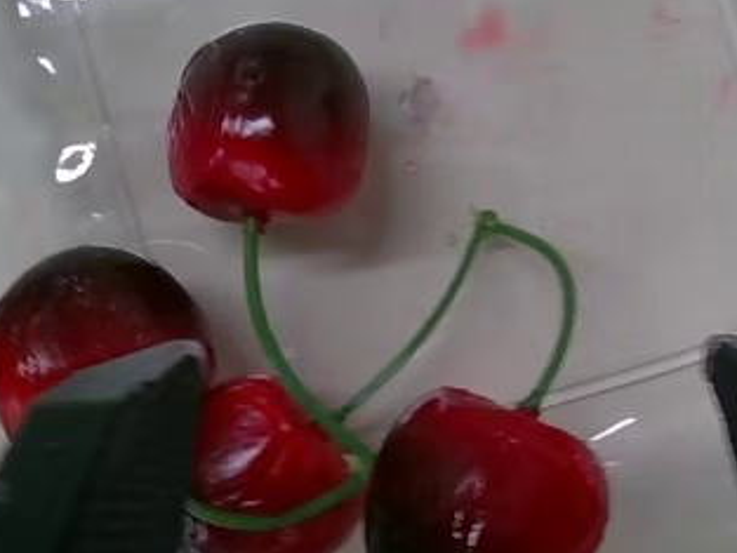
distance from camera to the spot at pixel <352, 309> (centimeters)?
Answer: Somewhere near 15.3 cm.
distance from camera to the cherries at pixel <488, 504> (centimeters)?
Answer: Somewhere near 11.3 cm.
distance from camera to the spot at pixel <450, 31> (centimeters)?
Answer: Somewhere near 15.1 cm.
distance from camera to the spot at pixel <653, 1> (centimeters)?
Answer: Somewhere near 14.9 cm.
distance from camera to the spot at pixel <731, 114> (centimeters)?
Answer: Somewhere near 14.8 cm.
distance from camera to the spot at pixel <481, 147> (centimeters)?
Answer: Somewhere near 15.2 cm.
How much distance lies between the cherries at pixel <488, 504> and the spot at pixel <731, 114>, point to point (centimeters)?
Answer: Estimated: 7.9 cm.
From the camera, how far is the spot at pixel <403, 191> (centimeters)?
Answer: Estimated at 15.2 cm.
